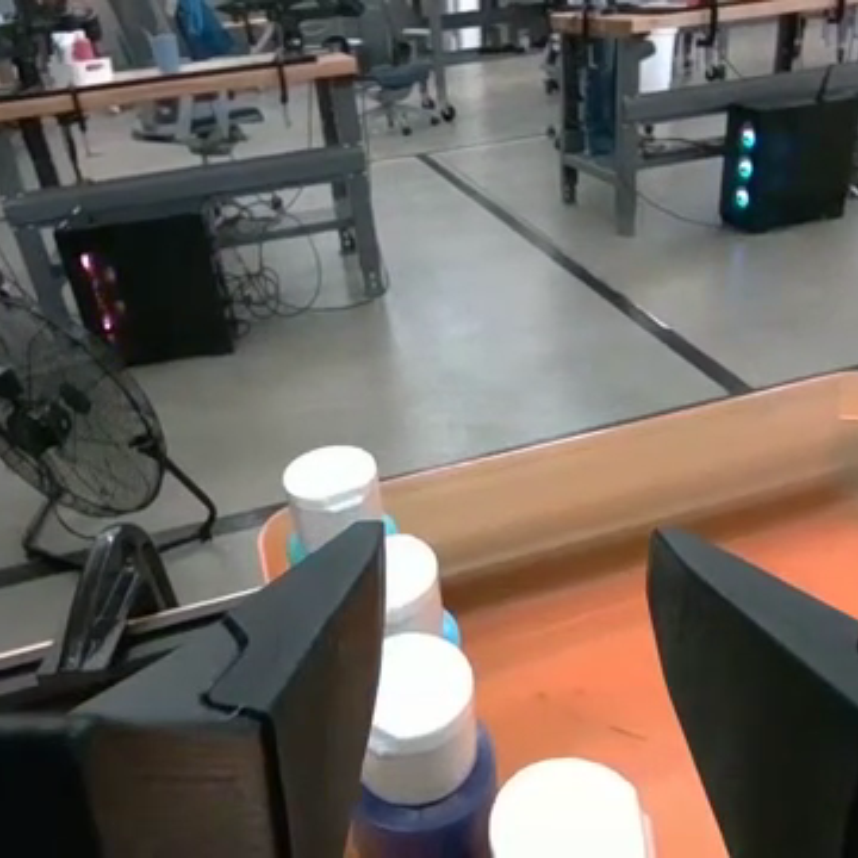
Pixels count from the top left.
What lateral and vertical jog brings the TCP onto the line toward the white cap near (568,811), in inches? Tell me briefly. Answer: Shift 0.4 inches to the right and 1.9 inches down.
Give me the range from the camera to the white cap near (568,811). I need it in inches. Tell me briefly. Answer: 5.1 inches.
